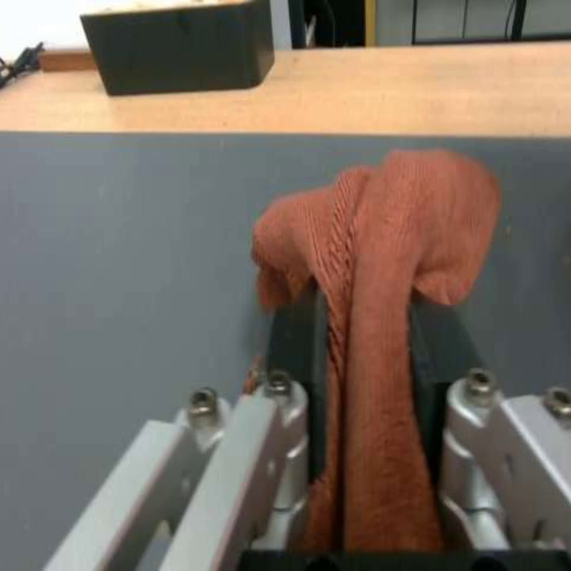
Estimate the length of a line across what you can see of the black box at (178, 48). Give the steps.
Real size: about 23.2 cm
Edge pixels: (94, 55), (272, 41)
Size in the image = sqrt((272 - 94)^2 + (55 - 41)^2) = 179 px
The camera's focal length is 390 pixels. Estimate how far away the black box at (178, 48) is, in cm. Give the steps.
Distance = focal length * real size / size in the image = 390 * 23.2 / 179 = 50.5 cm
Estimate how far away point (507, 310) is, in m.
0.223
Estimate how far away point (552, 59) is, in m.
0.469
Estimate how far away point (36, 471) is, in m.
0.183
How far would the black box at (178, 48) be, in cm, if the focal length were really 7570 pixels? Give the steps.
Distance = focal length * real size / size in the image = 7570 * 23.2 / 179 = 981.1 cm
